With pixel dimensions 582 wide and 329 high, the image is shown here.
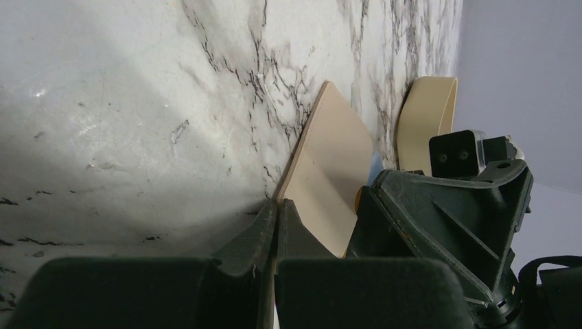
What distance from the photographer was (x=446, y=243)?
0.153 metres

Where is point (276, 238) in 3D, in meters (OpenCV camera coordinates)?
(-0.006, 0.024, 0.103)

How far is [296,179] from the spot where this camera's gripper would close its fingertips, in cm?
1.9

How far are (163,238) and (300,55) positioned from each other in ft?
0.335

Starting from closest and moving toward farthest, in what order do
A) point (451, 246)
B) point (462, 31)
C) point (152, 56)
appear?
point (152, 56), point (451, 246), point (462, 31)

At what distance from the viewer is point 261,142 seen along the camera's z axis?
0.134 meters

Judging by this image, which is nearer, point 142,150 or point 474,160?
point 142,150

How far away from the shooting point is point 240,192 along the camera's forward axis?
13.0 cm

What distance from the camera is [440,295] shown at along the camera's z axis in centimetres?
3.1

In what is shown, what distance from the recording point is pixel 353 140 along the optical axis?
212 millimetres

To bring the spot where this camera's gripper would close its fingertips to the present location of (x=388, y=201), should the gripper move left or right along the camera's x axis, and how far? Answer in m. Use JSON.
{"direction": "right", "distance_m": 0.051}

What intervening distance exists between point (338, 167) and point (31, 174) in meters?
0.156

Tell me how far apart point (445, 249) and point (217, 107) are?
0.409 ft

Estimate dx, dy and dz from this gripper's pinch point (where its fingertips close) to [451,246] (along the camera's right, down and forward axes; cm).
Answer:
(9.0, 2.2, 0.6)

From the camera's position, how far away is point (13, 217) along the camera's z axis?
2.60 inches

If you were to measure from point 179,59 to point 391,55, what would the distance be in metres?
0.217

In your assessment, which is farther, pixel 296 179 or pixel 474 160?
pixel 474 160

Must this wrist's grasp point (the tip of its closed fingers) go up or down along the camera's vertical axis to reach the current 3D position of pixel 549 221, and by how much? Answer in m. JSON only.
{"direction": "down", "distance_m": 0.121}

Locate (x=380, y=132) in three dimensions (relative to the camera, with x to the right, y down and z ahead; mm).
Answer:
(82, -34, 281)

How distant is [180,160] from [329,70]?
10.7 centimetres

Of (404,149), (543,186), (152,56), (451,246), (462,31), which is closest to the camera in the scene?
(152,56)

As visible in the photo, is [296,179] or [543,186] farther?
[543,186]

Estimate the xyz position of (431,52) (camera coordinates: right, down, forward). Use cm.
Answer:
(18.4, -15.5, 39.5)

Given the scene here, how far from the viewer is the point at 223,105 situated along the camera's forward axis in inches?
4.34

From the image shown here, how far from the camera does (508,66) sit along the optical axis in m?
0.608

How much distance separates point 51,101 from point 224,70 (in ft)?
0.177

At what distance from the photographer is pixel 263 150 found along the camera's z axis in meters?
0.137
